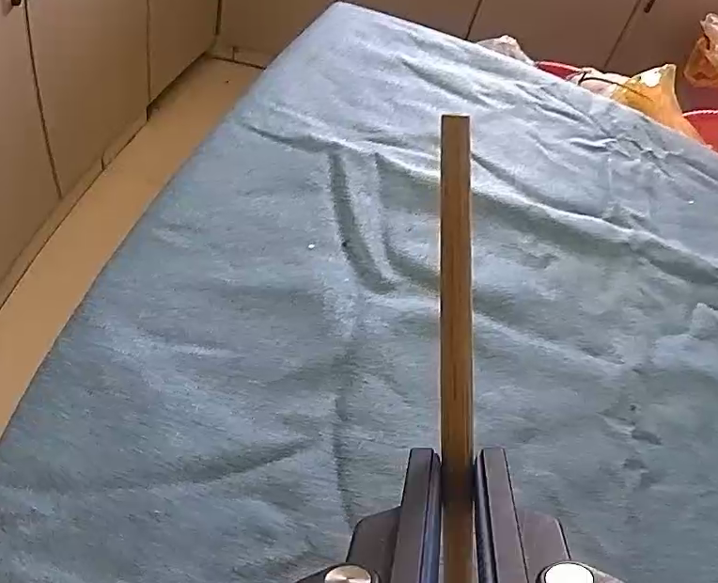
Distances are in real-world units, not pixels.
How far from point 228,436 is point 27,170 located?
1.023 metres

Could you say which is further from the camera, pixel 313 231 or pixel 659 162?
pixel 659 162

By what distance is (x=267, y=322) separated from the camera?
0.971 ft

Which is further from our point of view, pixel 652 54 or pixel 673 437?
pixel 652 54

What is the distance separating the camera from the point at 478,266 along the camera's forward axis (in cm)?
34.6

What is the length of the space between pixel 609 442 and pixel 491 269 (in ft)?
0.413

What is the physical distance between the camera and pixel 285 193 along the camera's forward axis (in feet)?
1.159

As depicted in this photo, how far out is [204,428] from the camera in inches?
10.04

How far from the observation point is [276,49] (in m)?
1.608

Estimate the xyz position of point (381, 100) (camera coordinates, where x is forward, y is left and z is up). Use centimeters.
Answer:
(43.2, -1.4, 14.8)

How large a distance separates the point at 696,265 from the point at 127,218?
1196 mm

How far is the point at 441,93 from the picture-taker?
1.494 ft

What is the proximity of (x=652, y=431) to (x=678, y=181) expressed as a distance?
0.270 meters

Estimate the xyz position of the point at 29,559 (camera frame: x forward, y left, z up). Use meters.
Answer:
(0.201, 0.148, -0.110)

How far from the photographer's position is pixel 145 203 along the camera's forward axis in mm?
1295

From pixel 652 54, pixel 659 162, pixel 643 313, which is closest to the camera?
pixel 643 313

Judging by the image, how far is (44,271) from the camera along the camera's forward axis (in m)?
1.137

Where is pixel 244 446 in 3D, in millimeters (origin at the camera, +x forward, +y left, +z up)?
(254, 53, -69)

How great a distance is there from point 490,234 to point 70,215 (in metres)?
1.173

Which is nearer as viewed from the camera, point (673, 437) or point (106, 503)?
point (106, 503)

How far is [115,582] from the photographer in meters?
0.205

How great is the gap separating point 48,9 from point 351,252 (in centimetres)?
92.6

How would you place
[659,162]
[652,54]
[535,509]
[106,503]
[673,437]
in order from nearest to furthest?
[106,503], [535,509], [673,437], [659,162], [652,54]
